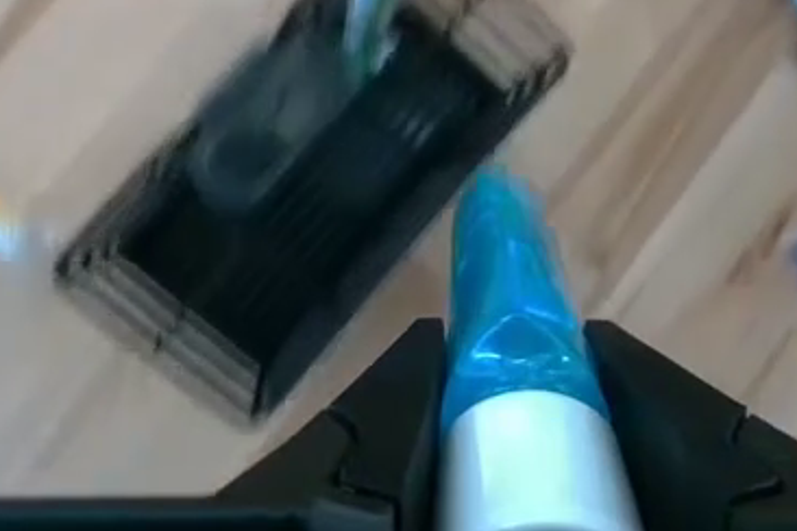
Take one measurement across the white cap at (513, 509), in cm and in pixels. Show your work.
Physical size ≈ 1.9 cm
Endpoints: (440, 509), (634, 509)
Apparent size = 634 - 440 = 194 px
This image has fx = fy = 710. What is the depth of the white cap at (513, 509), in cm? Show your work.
Depth = focal length * physical size / apparent size = 710 * 1.9 / 194 = 7.0 cm
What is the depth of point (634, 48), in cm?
33.3
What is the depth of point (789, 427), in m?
0.355
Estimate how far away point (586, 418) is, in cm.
8.0
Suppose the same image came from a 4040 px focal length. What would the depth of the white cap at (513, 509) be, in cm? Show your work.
Depth = focal length * physical size / apparent size = 4040 * 1.9 / 194 = 39.6 cm
